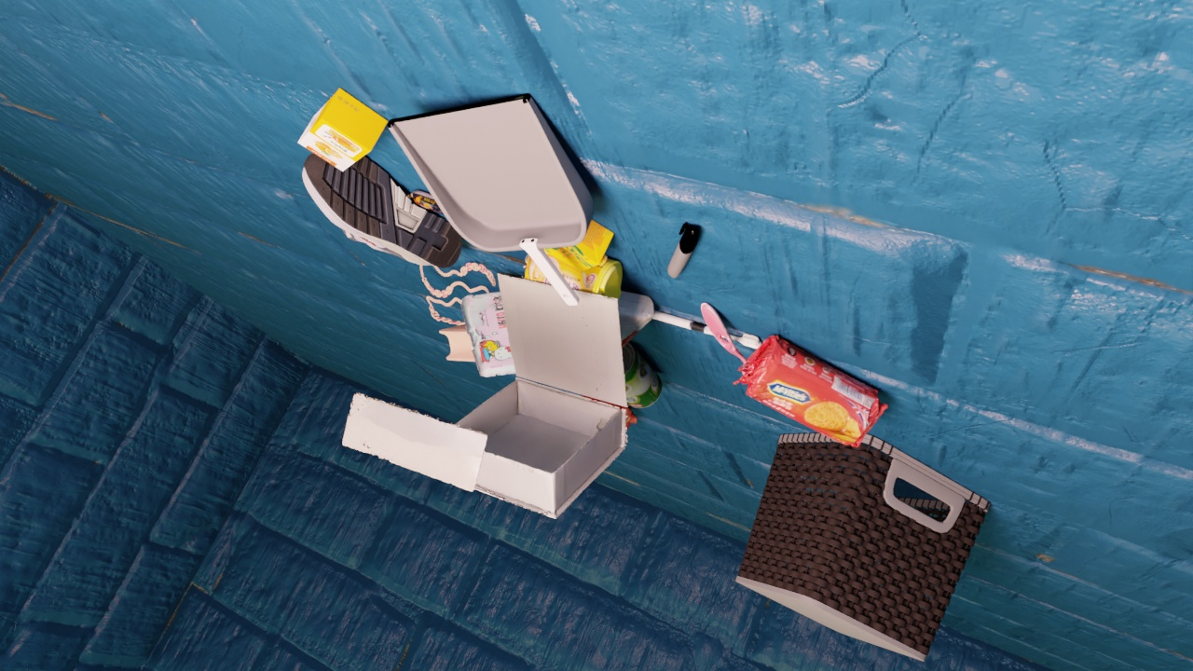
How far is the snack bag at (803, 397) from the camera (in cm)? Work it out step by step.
Endpoints: (748, 356), (873, 425)
Actual span ≈ 16.7 cm
Span in the image = √((873 - 748)² + (425 - 356)²) = 143 px
Focal length ≈ 860 px
Depth = focal length · actual span / span in the image = 860 · 16.7 / 143 = 100.4 cm
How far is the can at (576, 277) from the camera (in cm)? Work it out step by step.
Endpoints: (525, 261), (622, 279)
Actual span ≈ 11.7 cm
Span in the image = √((622 - 525)² + (279 - 261)²) = 99 px
Depth = focal length · actual span / span in the image = 860 · 11.7 / 99 = 101.6 cm
